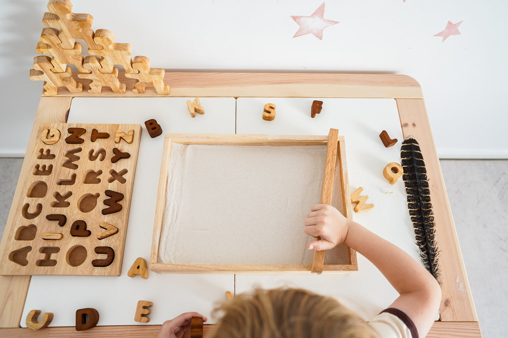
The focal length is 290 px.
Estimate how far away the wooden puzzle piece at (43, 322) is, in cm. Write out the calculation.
Edges: (25, 319), (52, 319)
Real size ≈ 5.5 cm
Apparent size = 52 − 25 = 27 px
Depth = focal length × real size ÷ apparent size = 290 × 5.5 ÷ 27 = 59.1 cm
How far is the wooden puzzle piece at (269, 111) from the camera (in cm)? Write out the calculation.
Edges: (269, 103), (269, 120)
Real size ≈ 4.8 cm
Apparent size = 120 − 103 = 17 px
Depth = focal length × real size ÷ apparent size = 290 × 4.8 ÷ 17 = 81.9 cm
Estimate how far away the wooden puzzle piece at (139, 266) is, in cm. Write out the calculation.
Edges: (141, 257), (141, 277)
Real size ≈ 4.4 cm
Apparent size = 277 − 257 = 20 px
Depth = focal length × real size ÷ apparent size = 290 × 4.4 ÷ 20 = 63.8 cm
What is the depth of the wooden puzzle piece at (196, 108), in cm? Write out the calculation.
Edges: (196, 97), (201, 114)
Real size ≈ 4.8 cm
Apparent size = √((201 − 196)² + (114 − 97)²) = 18 px
Depth = focal length × real size ÷ apparent size = 290 × 4.8 ÷ 18 = 77.3 cm
